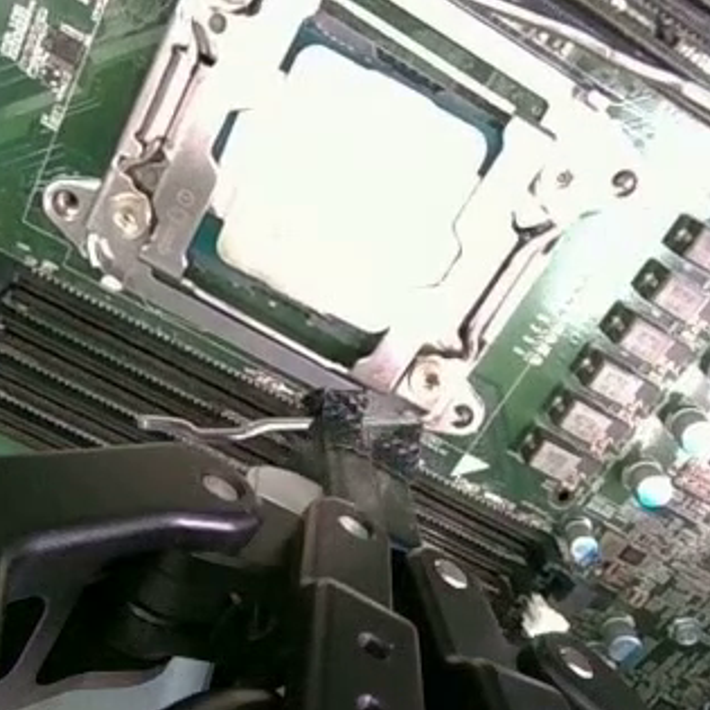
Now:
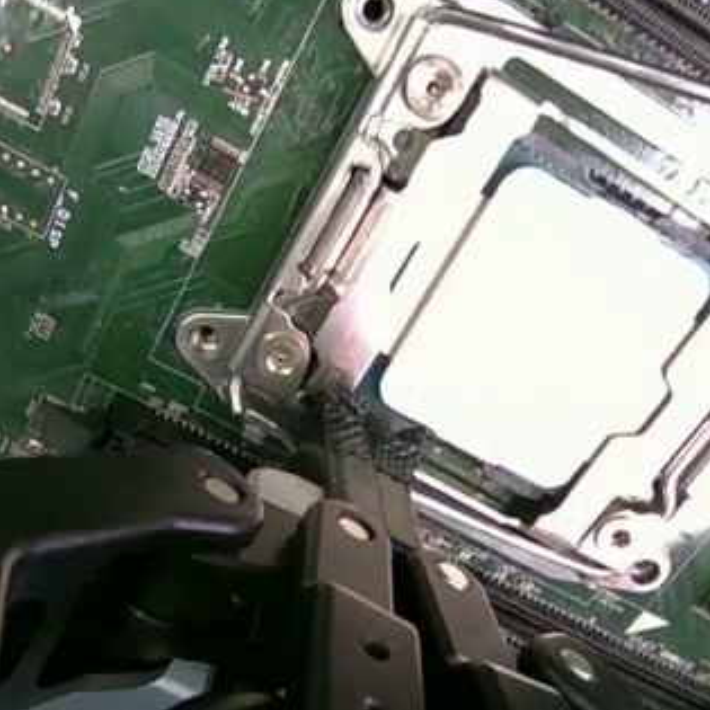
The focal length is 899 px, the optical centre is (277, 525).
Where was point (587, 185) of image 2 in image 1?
[374, 62]
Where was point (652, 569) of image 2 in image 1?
[468, 413]
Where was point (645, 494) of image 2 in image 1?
[453, 342]
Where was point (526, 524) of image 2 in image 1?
[348, 368]
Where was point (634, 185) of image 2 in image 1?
[416, 63]
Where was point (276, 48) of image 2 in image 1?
out of view
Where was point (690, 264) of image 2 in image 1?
[468, 129]
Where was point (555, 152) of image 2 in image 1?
[346, 31]
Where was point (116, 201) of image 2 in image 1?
out of view
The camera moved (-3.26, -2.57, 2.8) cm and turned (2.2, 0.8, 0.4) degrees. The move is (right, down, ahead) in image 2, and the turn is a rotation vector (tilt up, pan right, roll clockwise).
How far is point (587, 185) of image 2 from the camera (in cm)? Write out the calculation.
Match in image 1: (374, 62)
Lens distortion: small
With the camera's turn undone = (374, 62) rotated by (-2.2, -0.8, -0.4) degrees = (357, 105)
Shift in x = 357 - 587 = -230 px
Pixels from centre = 357 - 277 = 80 px
Depth = (focal length * move right - pixels from centre * move ahead) / shift = (899 * (-3.26) - 80 * 2.8) / (-230) = (-2930.74 - 224) / (-230) = -3154.74 / (-230) = 13.7 cm
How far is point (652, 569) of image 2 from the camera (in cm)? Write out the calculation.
Match in image 1: (468, 413)
Lens distortion: small
With the camera's turn undone = (468, 413) rotated by (-2.2, -0.8, -0.4) degrees = (454, 447)
Shift in x = 454 - 652 = -198 px
Pixels from centre = 454 - 277 = 177 px
Depth = (focal length * move right - pixels from centre * move ahead) / shift = (899 * (-3.26) - 177 * 2.8) / (-198) = (-2930.74 - 495.6) / (-198) = -3426.34 / (-198) = 17.3 cm
